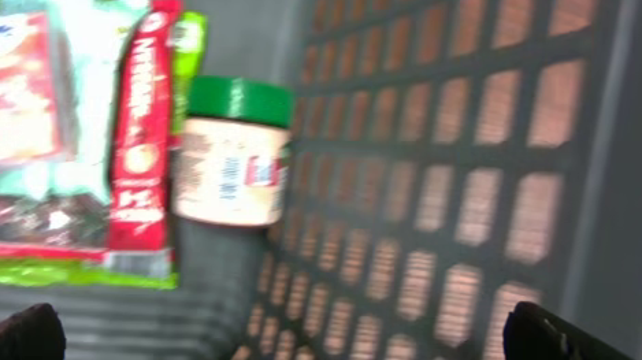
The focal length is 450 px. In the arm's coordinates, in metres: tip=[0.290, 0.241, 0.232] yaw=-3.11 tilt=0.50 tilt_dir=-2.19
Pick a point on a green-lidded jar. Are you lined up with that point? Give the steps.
Green-lidded jar: pixel (232, 174)
Where the gripper would land: (193, 211)
Gap right in the image ≈ 0.021 m
Gap up in the image ≈ 0.020 m
Image right, in the arm's axes = (cos(yaw), sin(yaw)) = (cos(-3.11), sin(-3.11)) = (-1.000, -0.032)
Image up, in the arm's axes = (-sin(yaw), cos(yaw)) = (0.032, -1.000)
Move = gap right × image right + gap up × image up = 0.021 × (-1.000, -0.032) + 0.020 × (0.032, -1.000) = (-0.020, -0.021) m
Target = tip + move = (0.290, 0.241) + (-0.020, -0.021) = (0.270, 0.220) m
Distance to move = √((-0.020)² + (-0.021)²) = 0.029 m
Lined up (within 0.02 m)? 0.029 ≥ 0.02, so no
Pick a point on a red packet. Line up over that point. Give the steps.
Red packet: pixel (137, 230)
Where the gripper would land: (193, 211)
Gap right in the image ≈ -0.030 m
Gap up in the image ≈ -0.012 m
Image right, in the arm's axes = (cos(yaw), sin(yaw)) = (cos(-3.11), sin(-3.11)) = (-1.000, -0.032)
Image up, in the arm's axes = (-sin(yaw), cos(yaw)) = (0.032, -1.000)
Move = gap right × image right + gap up × image up = -0.030 × (-1.000, -0.032) + (-0.012) × (0.032, -1.000) = (0.030, 0.013) m
Target = tip + move = (0.290, 0.241) + (0.030, 0.013) = (0.320, 0.254) m
Distance to move = √(0.030² + 0.013²) = 0.033 m
Lined up already (within 0.02 m)? 0.033 ≥ 0.02, so no
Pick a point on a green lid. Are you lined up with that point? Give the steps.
Green lid: pixel (237, 99)
Where the gripper would land: (193, 211)
Gap right in the image ≈ 0.024 m
Gap up in the image ≈ 0.062 m
Image right, in the arm's axes = (cos(yaw), sin(yaw)) = (cos(-3.11), sin(-3.11)) = (-1.000, -0.032)
Image up, in the arm's axes = (-sin(yaw), cos(yaw)) = (0.032, -1.000)
Move = gap right × image right + gap up × image up = 0.024 × (-1.000, -0.032) + 0.062 × (0.032, -1.000) = (-0.022, -0.063) m
Target = tip + move = (0.290, 0.241) + (-0.022, -0.063) = (0.268, 0.178) m
Distance to move = √((-0.022)² + (-0.063)²) = 0.067 m
Lined up (within 0.02 m)? 0.067 ≥ 0.02, so no
